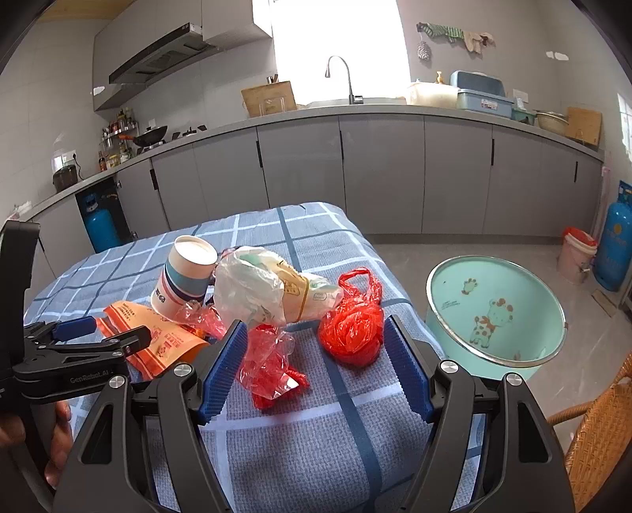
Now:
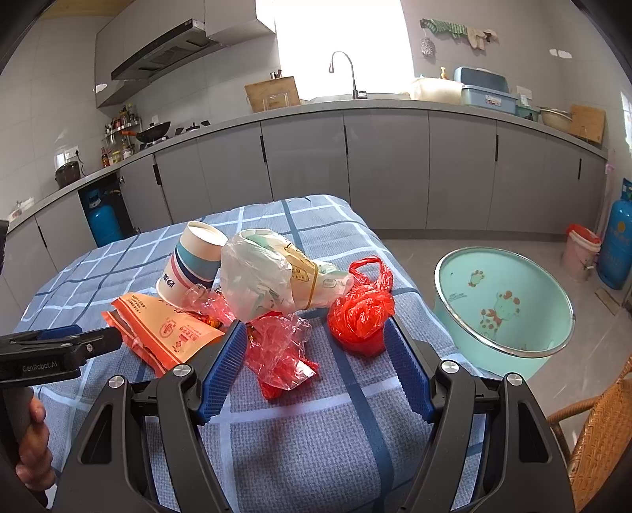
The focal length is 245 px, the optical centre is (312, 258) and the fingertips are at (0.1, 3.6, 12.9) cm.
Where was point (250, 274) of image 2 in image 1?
[243, 292]
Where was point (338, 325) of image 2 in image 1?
[328, 338]
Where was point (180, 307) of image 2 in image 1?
[174, 321]
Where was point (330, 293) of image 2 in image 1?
[321, 306]
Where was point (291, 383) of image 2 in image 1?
[274, 394]
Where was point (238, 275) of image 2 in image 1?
[232, 291]
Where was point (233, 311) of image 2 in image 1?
[225, 325]
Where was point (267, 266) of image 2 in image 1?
[260, 286]
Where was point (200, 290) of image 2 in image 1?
[195, 305]
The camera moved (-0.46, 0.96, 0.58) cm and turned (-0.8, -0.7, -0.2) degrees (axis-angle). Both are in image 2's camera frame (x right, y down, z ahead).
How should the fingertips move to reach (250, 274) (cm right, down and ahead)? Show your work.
Match in image 1: (243, 292)
Lens distortion: too large to triangulate
Depth by eye ≈ 14.6 cm
Right of the camera = (x - centre x) * depth / focal length = (250 - 312) * 14.6 / 245 = -3.7 cm
Down from the camera = (y - centre y) * depth / focal length = (274 - 258) * 14.6 / 245 = 1.0 cm
From the fingertips = (right, down, depth) - fingertips = (-3.7, 1.0, 14.6) - (0.1, 3.6, 12.9) = (-3.8, -2.6, 1.7) cm
Between the fingers? no
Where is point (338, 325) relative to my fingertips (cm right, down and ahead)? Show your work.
Match in image 1: (328, 338)
Lens distortion: small
Corrected for the turn = (328, 338) rotated by (0.8, 0.7, 0.2) degrees = (331, 334)
Shift in y = 334 - 325 = 9 px, too small to triangulate
Depth by eye ≈ 19.7 cm
Right of the camera ≈ 2.1 cm
Down from the camera ≈ 5.6 cm
From the fingertips = (right, down, depth) - fingertips = (2.1, 5.6, 19.7) - (0.1, 3.6, 12.9) = (2.0, 2.0, 6.8) cm
Between the fingers? no
